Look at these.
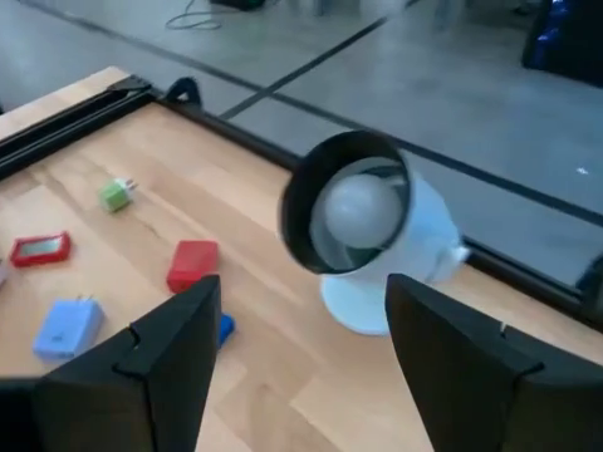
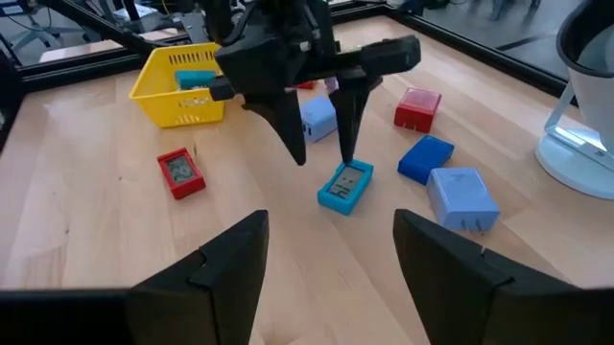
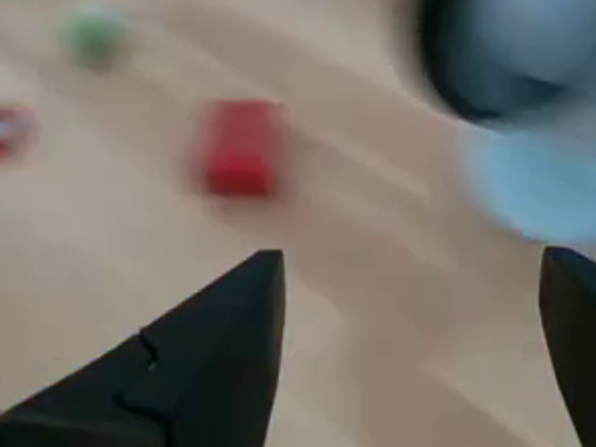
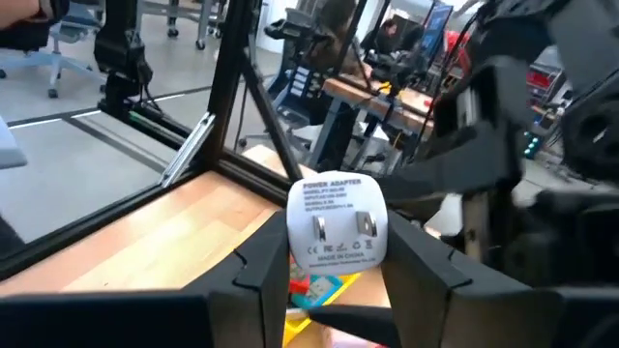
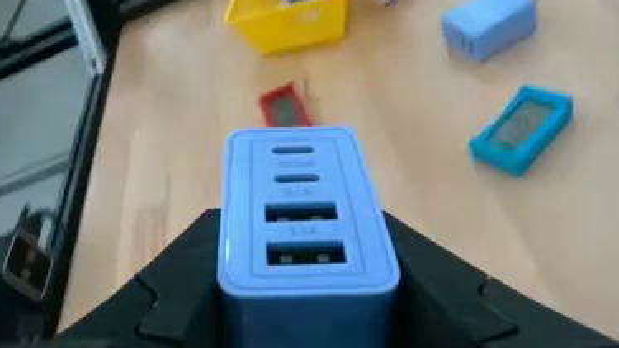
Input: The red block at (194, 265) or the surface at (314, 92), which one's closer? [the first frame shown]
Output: red block at (194, 265)
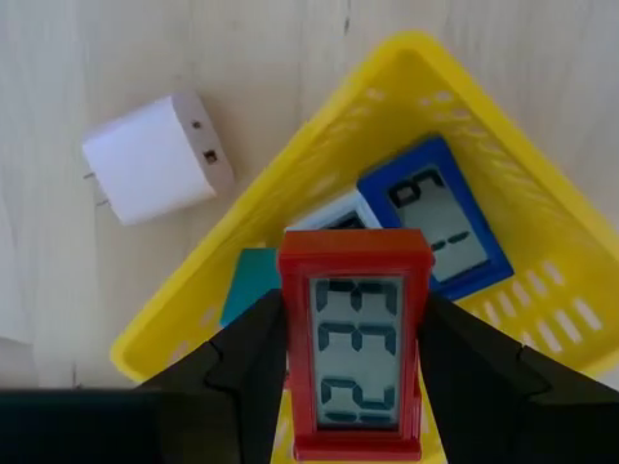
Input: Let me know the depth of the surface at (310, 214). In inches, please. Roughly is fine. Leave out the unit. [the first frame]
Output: 14
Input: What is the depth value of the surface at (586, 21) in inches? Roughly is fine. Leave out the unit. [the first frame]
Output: 87
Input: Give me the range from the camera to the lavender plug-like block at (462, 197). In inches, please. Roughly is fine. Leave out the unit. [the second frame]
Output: 11
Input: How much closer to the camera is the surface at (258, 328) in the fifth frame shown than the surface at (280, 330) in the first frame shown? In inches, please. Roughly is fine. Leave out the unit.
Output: 13
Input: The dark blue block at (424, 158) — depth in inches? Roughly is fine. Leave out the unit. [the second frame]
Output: 13
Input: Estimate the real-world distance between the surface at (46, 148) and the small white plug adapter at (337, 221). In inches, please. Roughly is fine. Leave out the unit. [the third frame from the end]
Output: 91
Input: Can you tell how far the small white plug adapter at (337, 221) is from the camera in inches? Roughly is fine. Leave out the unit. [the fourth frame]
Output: 4
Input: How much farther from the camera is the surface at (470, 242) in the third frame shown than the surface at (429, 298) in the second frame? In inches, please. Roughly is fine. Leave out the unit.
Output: 11
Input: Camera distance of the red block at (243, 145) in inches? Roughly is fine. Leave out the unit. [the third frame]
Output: 15
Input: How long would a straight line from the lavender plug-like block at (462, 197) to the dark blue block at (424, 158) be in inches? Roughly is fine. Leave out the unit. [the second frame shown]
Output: 3
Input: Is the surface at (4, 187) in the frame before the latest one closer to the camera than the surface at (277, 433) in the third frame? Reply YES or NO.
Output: NO.
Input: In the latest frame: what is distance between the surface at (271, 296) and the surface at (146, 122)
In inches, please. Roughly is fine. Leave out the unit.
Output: 4
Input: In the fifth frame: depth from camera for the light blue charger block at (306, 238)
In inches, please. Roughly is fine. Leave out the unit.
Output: 3
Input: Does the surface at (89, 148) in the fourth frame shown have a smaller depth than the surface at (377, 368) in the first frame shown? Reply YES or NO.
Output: NO.
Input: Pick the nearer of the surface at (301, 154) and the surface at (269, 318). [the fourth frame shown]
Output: surface at (269, 318)
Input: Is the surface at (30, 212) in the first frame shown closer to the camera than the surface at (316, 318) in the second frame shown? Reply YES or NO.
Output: NO.
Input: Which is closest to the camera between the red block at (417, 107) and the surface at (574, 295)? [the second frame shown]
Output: surface at (574, 295)
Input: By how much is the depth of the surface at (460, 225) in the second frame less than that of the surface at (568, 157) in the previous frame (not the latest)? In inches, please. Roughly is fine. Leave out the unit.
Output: 3
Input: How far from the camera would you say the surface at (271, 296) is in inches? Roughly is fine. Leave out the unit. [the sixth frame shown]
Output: 4
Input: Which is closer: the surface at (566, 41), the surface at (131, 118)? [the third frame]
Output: surface at (566, 41)
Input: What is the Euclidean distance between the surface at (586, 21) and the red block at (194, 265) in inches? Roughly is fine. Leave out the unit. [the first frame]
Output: 104
